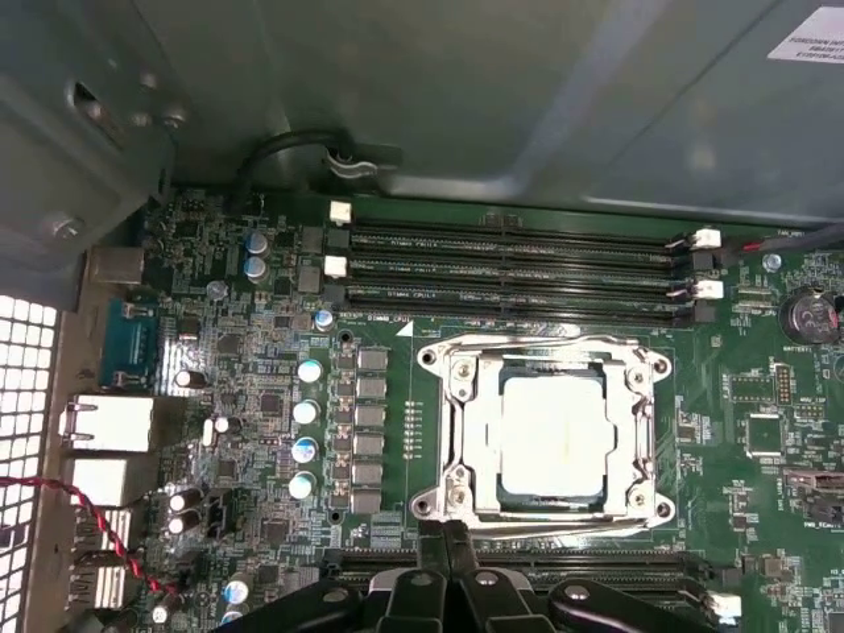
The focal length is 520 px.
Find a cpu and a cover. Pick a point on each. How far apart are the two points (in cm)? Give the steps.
Cpu: at (554, 433), depth: about 19.4 cm
Cover: at (543, 355), depth: about 20.2 cm
Gap across the image: about 2.9 cm
Depth gap = 20.2 - 19.4 = 0.8 cm
Distance = sqrt(gap across the image^2 + depth gap^2) = sqrt(2.9^2 + 0.8^2) = 3.0 cm
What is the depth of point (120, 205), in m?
0.143
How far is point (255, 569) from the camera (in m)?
0.186
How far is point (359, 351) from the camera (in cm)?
19.5
